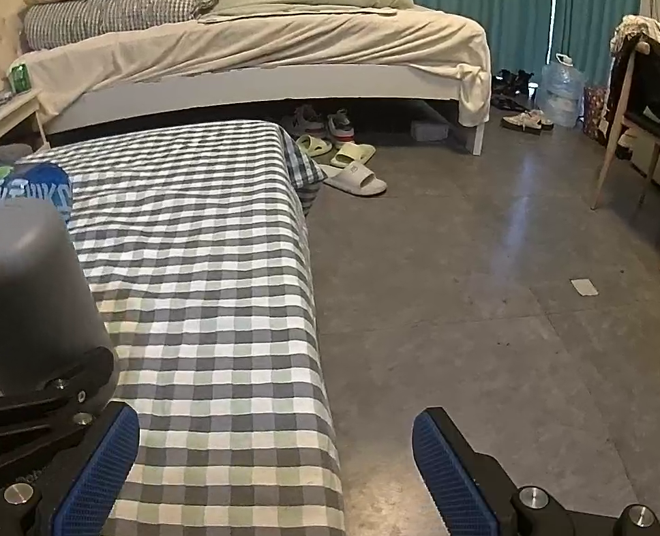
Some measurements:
<question>How far is the surface at (x=618, y=384) from where the picture was taken?</question>
<answer>81.2 cm.</answer>
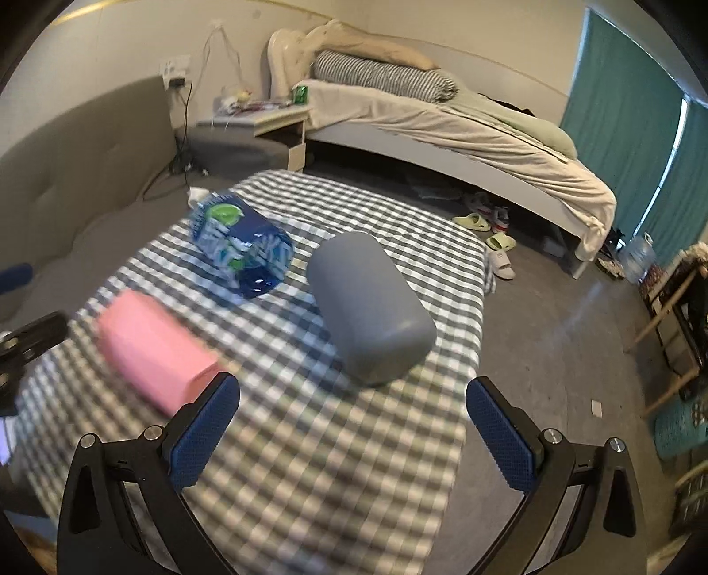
<question>How far is the surface at (x=351, y=383) from where the picture was taken?</question>
<answer>19.8 cm.</answer>
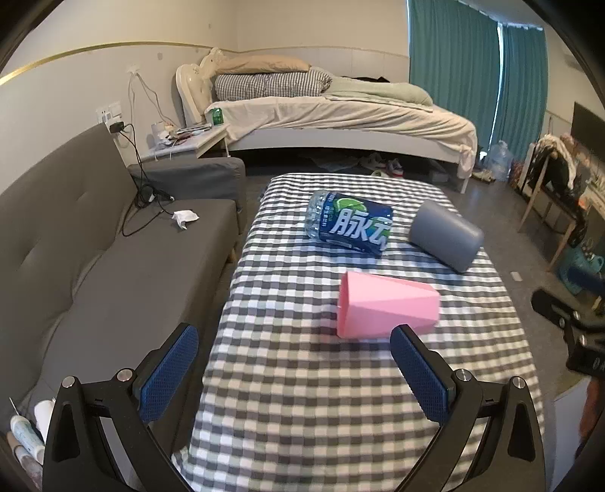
<question>How far is the surface at (x=216, y=196) from where the picture was taken?</question>
<answer>87.3 cm.</answer>
